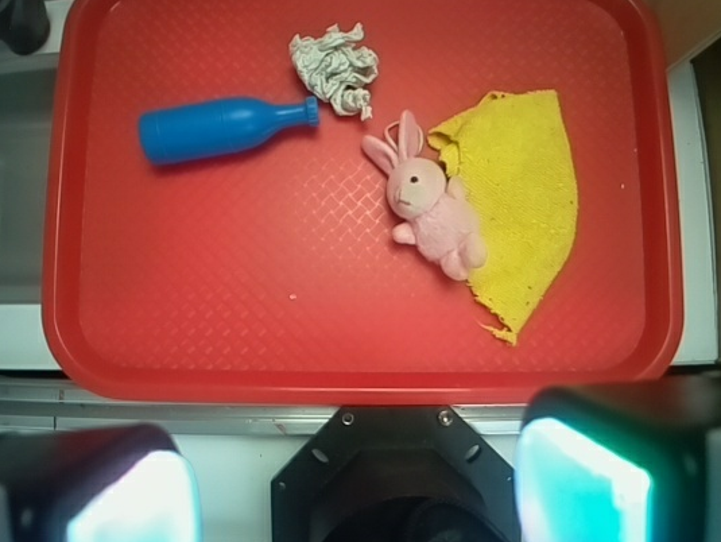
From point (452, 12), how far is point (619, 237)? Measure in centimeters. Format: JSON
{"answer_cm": 18.8}
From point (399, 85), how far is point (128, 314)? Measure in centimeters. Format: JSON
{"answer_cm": 23.0}
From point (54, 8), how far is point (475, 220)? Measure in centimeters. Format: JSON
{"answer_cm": 33.2}
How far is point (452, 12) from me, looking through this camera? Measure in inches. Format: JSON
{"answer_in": 11.8}
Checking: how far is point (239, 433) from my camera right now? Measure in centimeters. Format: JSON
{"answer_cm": 27.3}
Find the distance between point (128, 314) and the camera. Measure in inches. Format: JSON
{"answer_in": 11.0}
